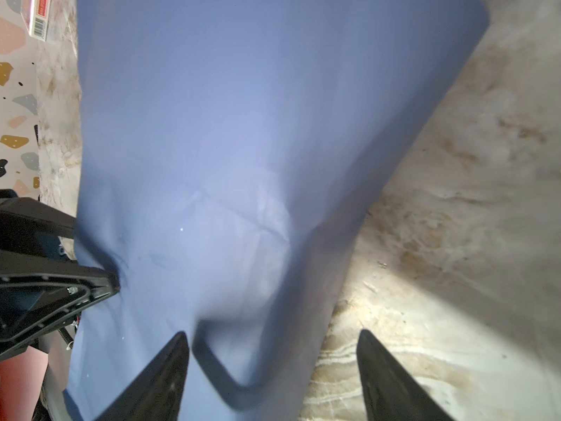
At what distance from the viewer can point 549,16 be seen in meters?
0.088

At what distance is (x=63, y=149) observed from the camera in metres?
0.380

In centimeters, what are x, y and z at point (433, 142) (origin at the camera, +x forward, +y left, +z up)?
(11.0, -7.0, 2.9)

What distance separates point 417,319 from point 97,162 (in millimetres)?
181

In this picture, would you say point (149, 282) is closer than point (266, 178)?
No

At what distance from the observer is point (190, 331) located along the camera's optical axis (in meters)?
0.099

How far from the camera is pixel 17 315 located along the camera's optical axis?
0.442 ft

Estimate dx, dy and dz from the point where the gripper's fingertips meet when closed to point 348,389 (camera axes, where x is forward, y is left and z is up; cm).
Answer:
(5.0, -4.5, -5.2)

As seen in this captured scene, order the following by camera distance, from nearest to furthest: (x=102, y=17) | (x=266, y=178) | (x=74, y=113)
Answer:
1. (x=266, y=178)
2. (x=102, y=17)
3. (x=74, y=113)

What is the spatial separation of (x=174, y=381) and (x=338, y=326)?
0.097 m

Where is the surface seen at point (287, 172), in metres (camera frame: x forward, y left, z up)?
(0.062, -0.002, 0.009)

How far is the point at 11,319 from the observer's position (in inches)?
5.24

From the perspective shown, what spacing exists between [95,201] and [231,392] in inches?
4.69

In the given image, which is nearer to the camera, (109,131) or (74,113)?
(109,131)

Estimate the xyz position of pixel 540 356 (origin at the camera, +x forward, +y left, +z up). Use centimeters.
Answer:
(9.8, -10.4, -5.5)

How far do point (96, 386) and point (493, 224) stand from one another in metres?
0.252

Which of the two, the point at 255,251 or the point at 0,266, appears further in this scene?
the point at 0,266

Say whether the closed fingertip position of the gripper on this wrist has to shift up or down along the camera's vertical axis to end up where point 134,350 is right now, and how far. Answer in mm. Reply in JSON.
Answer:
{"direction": "down", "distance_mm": 25}

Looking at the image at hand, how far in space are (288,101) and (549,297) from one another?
12.2cm

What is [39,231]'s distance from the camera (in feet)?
0.477

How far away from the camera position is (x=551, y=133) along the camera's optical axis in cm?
9.0

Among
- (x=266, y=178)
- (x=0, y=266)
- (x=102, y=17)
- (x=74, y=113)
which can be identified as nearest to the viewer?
(x=266, y=178)

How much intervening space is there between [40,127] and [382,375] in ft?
2.134

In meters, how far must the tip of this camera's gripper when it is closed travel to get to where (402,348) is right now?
0.076

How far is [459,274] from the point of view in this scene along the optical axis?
109 millimetres

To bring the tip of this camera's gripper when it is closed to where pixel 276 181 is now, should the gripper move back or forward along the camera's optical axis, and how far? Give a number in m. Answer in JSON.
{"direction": "back", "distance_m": 0.031}

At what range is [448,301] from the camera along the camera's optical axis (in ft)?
0.370
